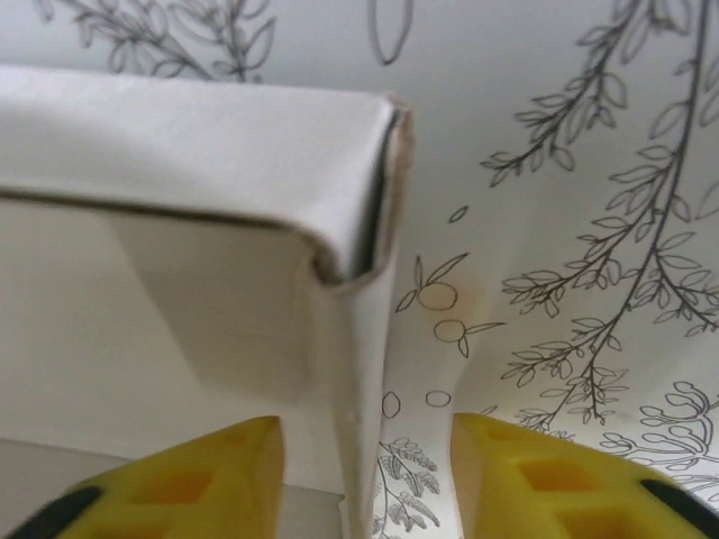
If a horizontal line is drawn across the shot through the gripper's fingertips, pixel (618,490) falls below it.
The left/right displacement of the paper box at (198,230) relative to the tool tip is 1.0 inches left.
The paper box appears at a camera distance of 2.6 inches.
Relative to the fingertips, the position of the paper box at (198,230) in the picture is higher.
